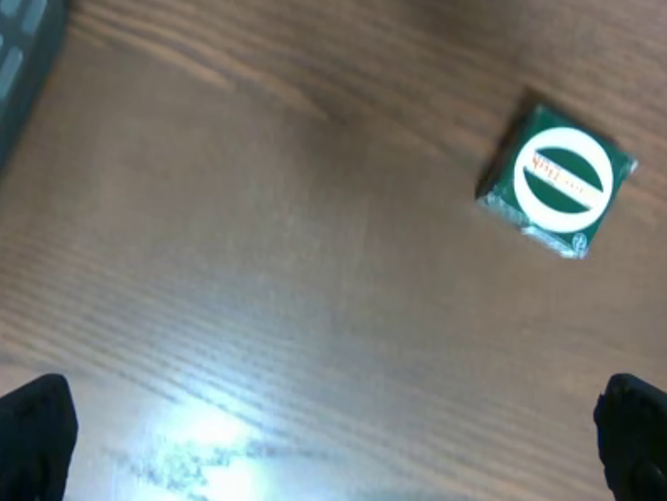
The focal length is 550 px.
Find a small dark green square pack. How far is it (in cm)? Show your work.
Position in the image: (567, 170)
Endpoints: (528, 233), (588, 132)
Size in pixels = sqrt((588 - 528)**2 + (233 - 132)**2) = 117 px
True size ~ 6.5 cm
Distance = focal length * true size / size in pixels = 550 * 6.5 / 117 = 30.6 cm
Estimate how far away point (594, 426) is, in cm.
31.4
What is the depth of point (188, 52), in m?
0.324
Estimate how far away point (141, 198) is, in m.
0.316
